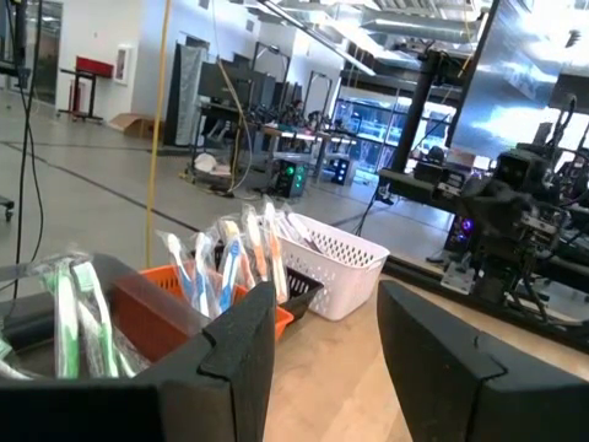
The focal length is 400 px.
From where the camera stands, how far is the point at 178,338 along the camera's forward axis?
0.328m

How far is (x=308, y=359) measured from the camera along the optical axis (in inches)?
17.20

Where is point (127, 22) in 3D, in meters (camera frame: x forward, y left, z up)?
(5.878, 2.507, 2.960)

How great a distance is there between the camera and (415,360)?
82mm

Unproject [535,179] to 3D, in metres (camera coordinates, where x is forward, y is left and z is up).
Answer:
(0.555, -0.335, 0.057)

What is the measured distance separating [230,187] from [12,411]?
477.2 centimetres

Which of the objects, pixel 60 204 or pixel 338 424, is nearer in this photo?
pixel 338 424

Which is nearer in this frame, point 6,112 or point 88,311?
point 88,311

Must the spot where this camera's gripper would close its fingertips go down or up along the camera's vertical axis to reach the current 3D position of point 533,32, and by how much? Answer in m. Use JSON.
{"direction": "up", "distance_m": 0.578}

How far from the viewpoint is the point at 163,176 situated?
4803mm

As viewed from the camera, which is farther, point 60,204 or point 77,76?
point 77,76

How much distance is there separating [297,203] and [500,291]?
4018 mm

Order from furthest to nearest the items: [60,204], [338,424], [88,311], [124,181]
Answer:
[124,181] > [60,204] > [338,424] > [88,311]

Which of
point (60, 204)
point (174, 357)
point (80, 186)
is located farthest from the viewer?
point (80, 186)

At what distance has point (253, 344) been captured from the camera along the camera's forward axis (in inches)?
2.82

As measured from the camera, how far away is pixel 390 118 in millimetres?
5707

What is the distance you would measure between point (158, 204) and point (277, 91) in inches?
103.13

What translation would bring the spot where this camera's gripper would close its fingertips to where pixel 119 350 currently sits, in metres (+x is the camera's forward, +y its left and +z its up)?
(0.198, 0.146, -0.082)

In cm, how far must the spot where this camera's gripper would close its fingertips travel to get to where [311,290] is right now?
38.0

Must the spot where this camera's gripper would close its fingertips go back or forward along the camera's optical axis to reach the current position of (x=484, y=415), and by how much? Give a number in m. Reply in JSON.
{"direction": "back", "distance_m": 0.051}

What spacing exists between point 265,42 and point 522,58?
5.372m

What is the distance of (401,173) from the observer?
128.6cm

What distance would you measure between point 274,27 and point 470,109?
552.7cm

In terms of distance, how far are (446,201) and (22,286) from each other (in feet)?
1.805

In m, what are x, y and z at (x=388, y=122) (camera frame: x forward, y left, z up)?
(5.728, -1.339, 1.414)

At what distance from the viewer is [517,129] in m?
1.348

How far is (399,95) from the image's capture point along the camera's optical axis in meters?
5.761
